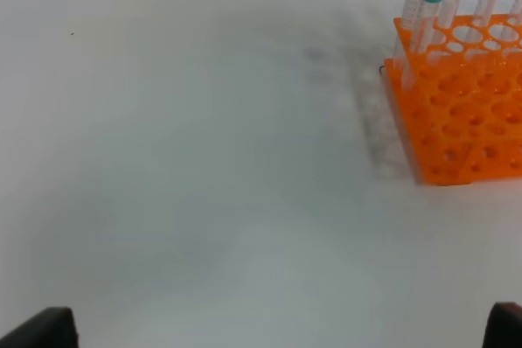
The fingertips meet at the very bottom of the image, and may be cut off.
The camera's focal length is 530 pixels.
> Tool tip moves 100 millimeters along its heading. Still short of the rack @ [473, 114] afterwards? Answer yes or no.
yes
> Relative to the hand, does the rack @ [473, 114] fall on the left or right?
right
